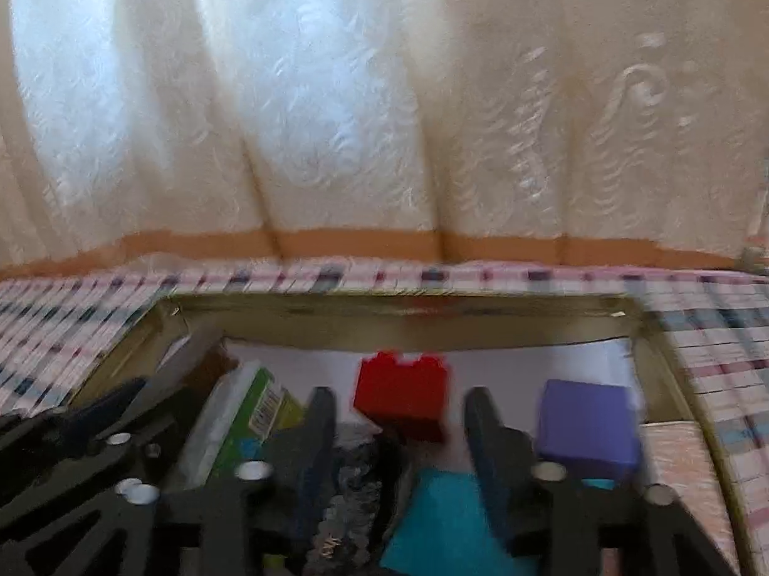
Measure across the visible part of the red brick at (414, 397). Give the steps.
Actual size ≈ 2.9 cm
Edge pixels: (354, 393), (448, 400)
Apparent size = √((448 - 354)² + (400 - 393)²) = 94 px
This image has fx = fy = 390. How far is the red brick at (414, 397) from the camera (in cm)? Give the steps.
Distance = focal length × actual size / apparent size = 390 × 2.9 / 94 = 12.0 cm
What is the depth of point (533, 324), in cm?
19.9
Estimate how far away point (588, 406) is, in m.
0.134
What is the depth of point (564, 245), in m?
0.293
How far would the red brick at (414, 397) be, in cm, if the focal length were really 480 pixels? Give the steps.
Distance = focal length × actual size / apparent size = 480 × 2.9 / 94 = 14.8 cm
